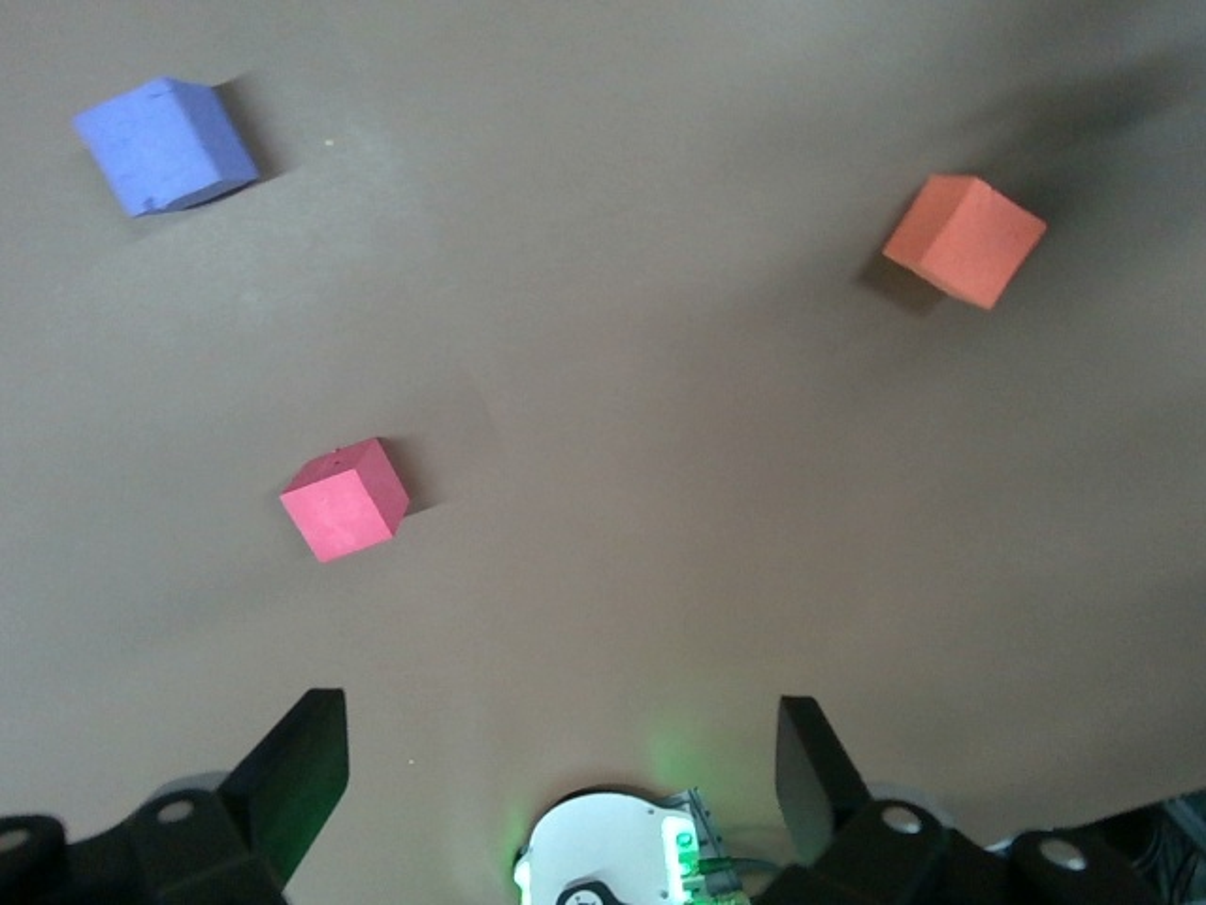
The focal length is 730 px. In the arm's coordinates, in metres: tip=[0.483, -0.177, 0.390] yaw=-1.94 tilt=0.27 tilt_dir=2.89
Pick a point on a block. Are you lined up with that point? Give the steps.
Block: pixel (164, 146)
Where the gripper would land: (574, 355)
Error right in the image: about -0.231 m
Error up in the image: about 0.144 m
Image right, in the arm's axes = (cos(yaw), sin(yaw)) = (cos(-1.94), sin(-1.94)) = (-0.361, -0.933)
Image up, in the arm's axes = (-sin(yaw), cos(yaw)) = (0.933, -0.361)
Move = error right * image right + error up * image up = -0.231 * (-0.361, -0.933) + 0.144 * (0.933, -0.361) = (0.218, 0.164) m
New position = tip + move = (0.483, -0.177) + (0.218, 0.164) = (0.701, -0.013) m
Distance to move = sqrt(0.218^2 + 0.164^2) = 0.273 m
Lined up (within 0.02 m)? 0.273 >= 0.02, so no
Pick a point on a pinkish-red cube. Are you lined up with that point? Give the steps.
Pinkish-red cube: pixel (345, 500)
Where the gripper would land: (574, 355)
Error right in the image: about -0.163 m
Error up in the image: about -0.086 m
Image right, in the arm's axes = (cos(yaw), sin(yaw)) = (cos(-1.94), sin(-1.94)) = (-0.361, -0.933)
Image up, in the arm's axes = (-sin(yaw), cos(yaw)) = (0.933, -0.361)
Move = error right * image right + error up * image up = -0.163 * (-0.361, -0.933) + (-0.086) * (0.933, -0.361) = (-0.021, 0.183) m
New position = tip + move = (0.483, -0.177) + (-0.021, 0.183) = (0.462, 0.006) m
Distance to move = sqrt((-0.021)^2 + 0.183^2) = 0.184 m
Lined up (within 0.02 m)? 0.184 >= 0.02, so no
